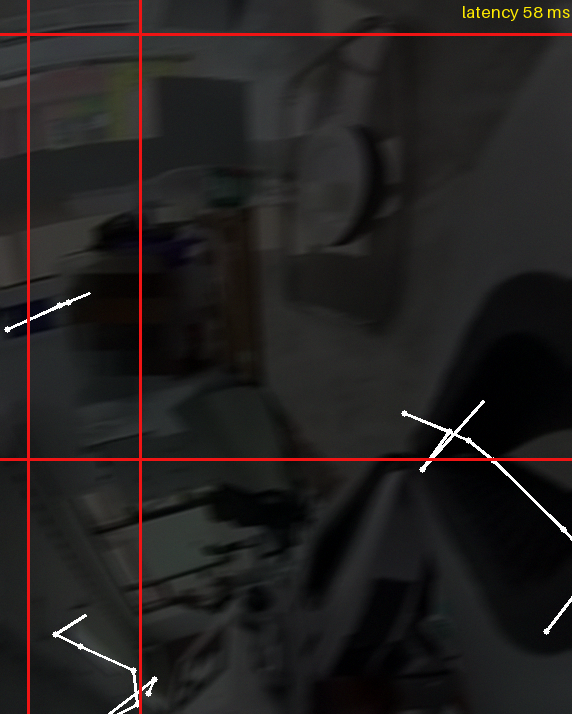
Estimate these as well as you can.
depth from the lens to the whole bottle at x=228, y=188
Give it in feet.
around 1.6ft
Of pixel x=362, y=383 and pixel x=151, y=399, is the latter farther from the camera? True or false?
true
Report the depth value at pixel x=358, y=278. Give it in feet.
around 1.3ft
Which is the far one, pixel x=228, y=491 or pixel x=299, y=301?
pixel x=228, y=491
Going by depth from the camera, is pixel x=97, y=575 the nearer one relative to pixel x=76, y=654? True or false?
false
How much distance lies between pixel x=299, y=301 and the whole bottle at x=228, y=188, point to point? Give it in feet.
around 0.7ft
